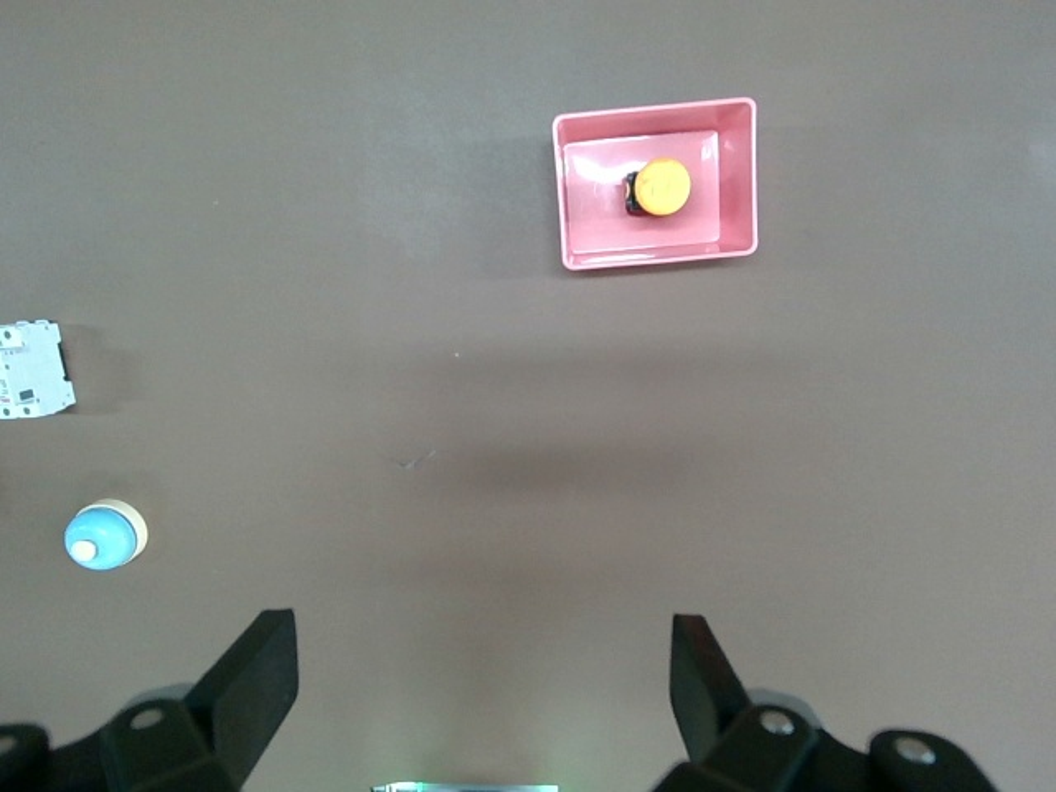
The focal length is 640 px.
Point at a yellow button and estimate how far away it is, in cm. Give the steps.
Pixel: (662, 182)
Edge pixels: (634, 187), (690, 187)
Size in the image = 690 - 634 = 56 px
Actual size ≈ 4.0 cm
Depth = focal length · actual size / size in the image = 640 · 4.0 / 56 = 45.7 cm
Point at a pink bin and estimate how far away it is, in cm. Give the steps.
Pixel: (606, 144)
Edge pixels: (559, 191), (754, 177)
Size in the image = √((754 - 559)² + (191 - 177)²) = 196 px
Actual size ≈ 15.4 cm
Depth = focal length · actual size / size in the image = 640 · 15.4 / 196 = 50.3 cm
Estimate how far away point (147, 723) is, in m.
0.10
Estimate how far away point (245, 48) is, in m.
0.51
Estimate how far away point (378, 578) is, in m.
0.62
